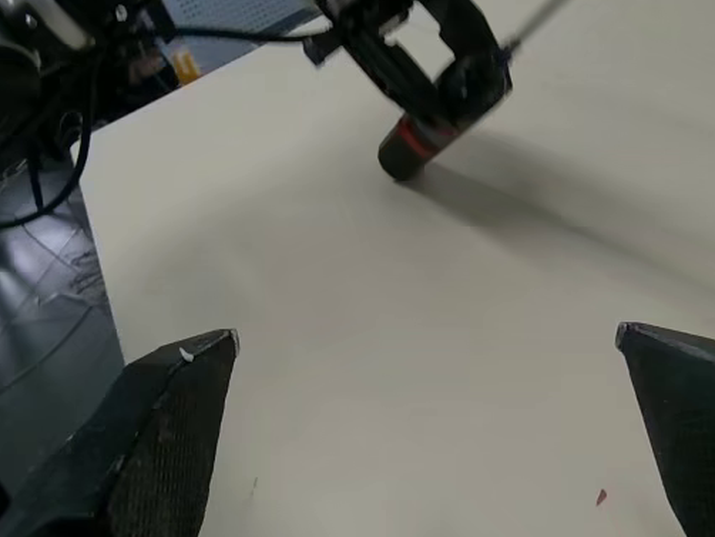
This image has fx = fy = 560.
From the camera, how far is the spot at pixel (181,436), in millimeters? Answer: I'd estimate 74 mm.
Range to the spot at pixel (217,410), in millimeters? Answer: 91 mm or so.
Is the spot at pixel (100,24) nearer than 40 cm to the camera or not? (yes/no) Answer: yes
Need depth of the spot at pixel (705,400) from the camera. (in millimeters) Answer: 73 mm, roughly.
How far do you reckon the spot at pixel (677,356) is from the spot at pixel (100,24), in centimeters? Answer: It's about 32 cm.
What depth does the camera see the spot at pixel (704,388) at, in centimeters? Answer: It's 7 cm away.
